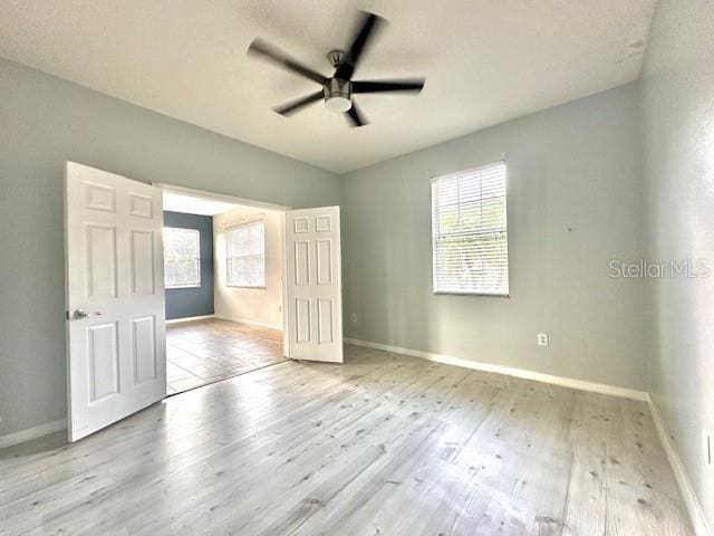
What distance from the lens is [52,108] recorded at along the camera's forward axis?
88.0 inches

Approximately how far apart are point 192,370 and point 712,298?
4.36 metres

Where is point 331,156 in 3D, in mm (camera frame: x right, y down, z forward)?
(-355, -1568, 4027)

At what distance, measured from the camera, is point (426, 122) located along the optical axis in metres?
3.08

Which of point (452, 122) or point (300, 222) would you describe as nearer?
point (452, 122)

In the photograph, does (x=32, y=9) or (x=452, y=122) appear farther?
(x=452, y=122)

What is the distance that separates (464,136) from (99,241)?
12.4 ft

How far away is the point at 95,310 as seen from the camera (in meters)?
2.21

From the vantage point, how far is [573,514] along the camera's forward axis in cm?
137

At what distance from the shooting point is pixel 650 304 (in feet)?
7.45

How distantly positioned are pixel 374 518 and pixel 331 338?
7.87ft

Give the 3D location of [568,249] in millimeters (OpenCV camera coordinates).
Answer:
(2067, -180, 2787)

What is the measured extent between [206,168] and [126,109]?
0.78 meters

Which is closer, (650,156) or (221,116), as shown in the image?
(650,156)

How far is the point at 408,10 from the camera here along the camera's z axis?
172 cm

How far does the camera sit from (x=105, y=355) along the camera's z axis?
2.27 m

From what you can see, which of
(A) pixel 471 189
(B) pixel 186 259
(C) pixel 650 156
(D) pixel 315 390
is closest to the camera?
(C) pixel 650 156

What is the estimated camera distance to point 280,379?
10.4 ft

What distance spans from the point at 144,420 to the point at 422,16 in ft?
11.8

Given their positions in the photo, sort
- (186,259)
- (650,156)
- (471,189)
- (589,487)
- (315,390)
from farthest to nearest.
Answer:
(186,259) → (471,189) → (315,390) → (650,156) → (589,487)

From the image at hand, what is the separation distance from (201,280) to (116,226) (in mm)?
5634

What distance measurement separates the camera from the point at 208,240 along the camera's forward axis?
774cm

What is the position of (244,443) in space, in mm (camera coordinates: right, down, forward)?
(-785, 1231, 1997)
